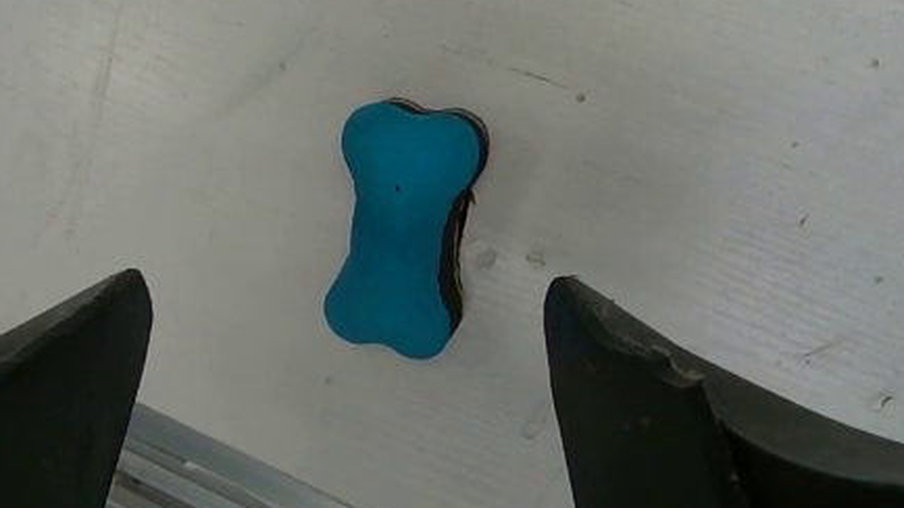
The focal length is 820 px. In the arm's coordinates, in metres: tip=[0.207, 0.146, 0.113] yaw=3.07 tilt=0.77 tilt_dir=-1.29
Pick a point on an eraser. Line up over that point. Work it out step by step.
Eraser: at (400, 225)
Where the gripper would land: (450, 210)
Error right in the image: about -0.014 m
Error up in the image: about -0.005 m
Image right, in the arm's axes = (cos(yaw), sin(yaw)) = (cos(3.07), sin(3.07)) = (-0.997, 0.072)
Image up, in the arm's axes = (-sin(yaw), cos(yaw)) = (-0.072, -0.997)
Move = error right * image right + error up * image up = -0.014 * (-0.997, 0.072) + (-0.005) * (-0.072, -0.997) = (0.014, 0.004) m
New position = tip + move = (0.207, 0.146) + (0.014, 0.004) = (0.221, 0.150) m
Distance to move = sqrt(0.014^2 + 0.004^2) = 0.015 m
Lined up already (within 0.02 m)? 0.015 < 0.02, so yes
